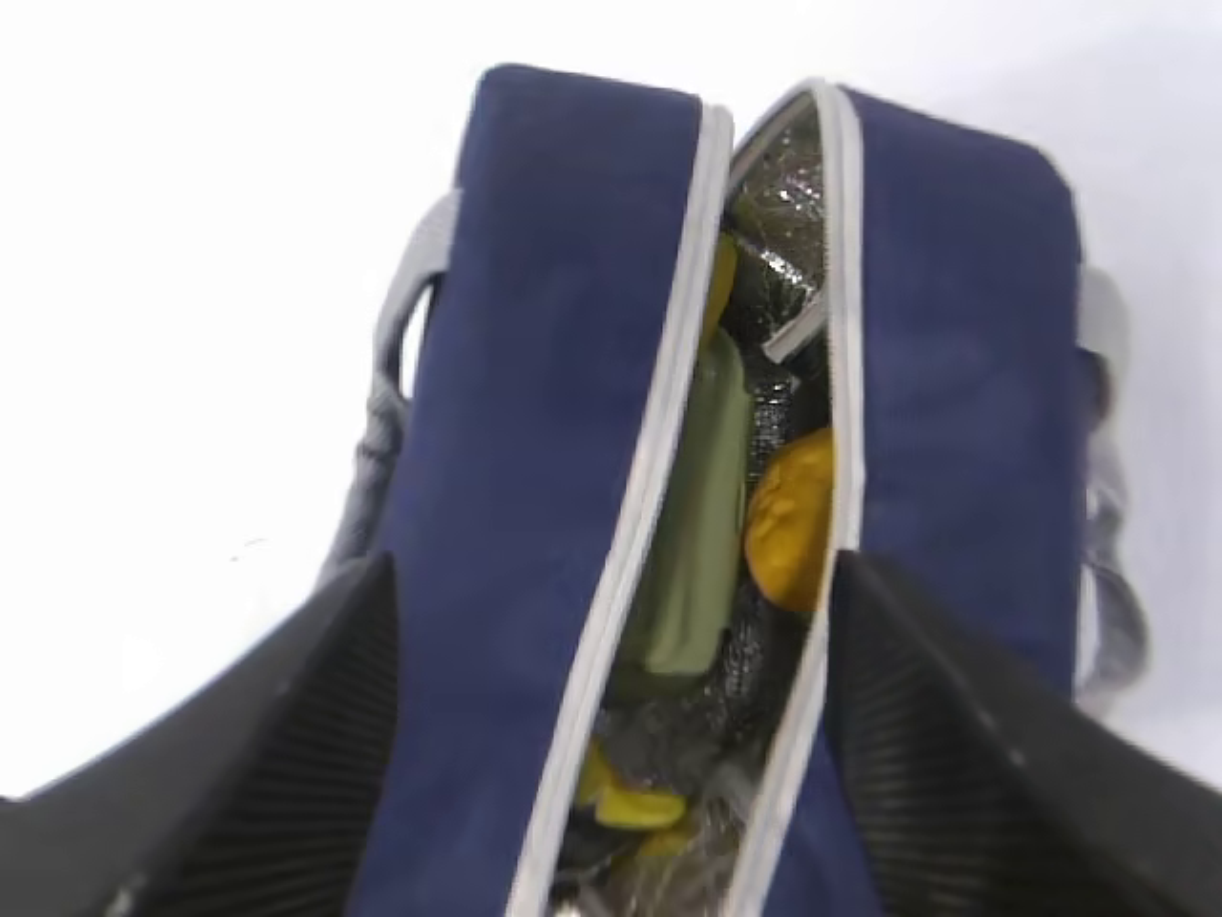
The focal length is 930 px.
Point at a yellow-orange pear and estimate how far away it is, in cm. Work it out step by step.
Pixel: (793, 522)
Edge pixels: (777, 607), (798, 438)
Apparent size = √((798 − 777)² + (607 − 438)²) = 170 px
True size ≈ 6.1 cm
Distance = focal length × true size ÷ apparent size = 930 × 6.1 ÷ 170 = 33.4 cm
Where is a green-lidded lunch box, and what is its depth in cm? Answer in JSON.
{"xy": [697, 518], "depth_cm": 32.9}
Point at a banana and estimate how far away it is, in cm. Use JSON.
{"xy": [640, 805], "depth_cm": 28.4}
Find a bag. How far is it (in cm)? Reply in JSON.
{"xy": [545, 383], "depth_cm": 20.2}
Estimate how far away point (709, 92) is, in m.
0.42
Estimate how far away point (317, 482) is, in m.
0.42
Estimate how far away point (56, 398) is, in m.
0.46
